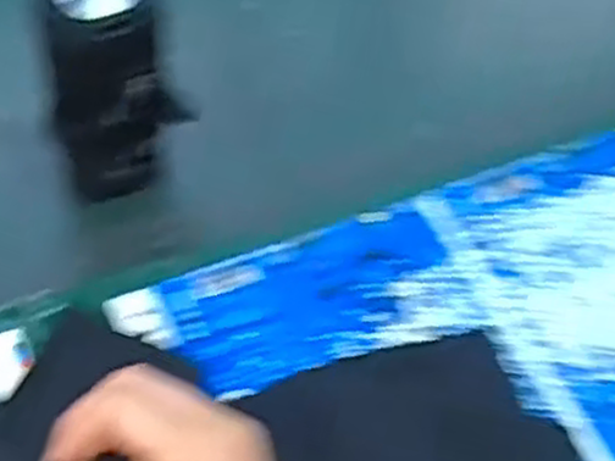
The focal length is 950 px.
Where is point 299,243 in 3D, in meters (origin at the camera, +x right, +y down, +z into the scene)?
(-0.007, 0.009, 0.558)

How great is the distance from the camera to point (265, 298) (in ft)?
1.730

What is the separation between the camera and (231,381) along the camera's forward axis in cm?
49.0

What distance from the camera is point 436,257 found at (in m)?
0.554

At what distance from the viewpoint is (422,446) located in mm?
433

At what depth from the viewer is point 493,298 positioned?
1.775 feet

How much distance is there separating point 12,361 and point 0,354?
1.5 cm

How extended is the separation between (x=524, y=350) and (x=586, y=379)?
0.034 meters

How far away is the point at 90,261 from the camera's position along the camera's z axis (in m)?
0.605

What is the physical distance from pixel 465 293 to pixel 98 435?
0.829ft

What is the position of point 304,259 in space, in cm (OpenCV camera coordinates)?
(-0.4, 1.8, 54.9)

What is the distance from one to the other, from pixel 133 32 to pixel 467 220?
21.9 cm

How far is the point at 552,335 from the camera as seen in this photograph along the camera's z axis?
53.1cm

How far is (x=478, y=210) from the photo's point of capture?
0.575 meters

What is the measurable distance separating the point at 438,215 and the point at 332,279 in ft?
0.253

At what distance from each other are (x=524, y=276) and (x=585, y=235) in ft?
0.149

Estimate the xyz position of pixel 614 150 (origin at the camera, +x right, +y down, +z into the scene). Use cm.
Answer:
(18.0, -4.5, 61.4)

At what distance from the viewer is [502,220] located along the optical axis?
0.572 metres
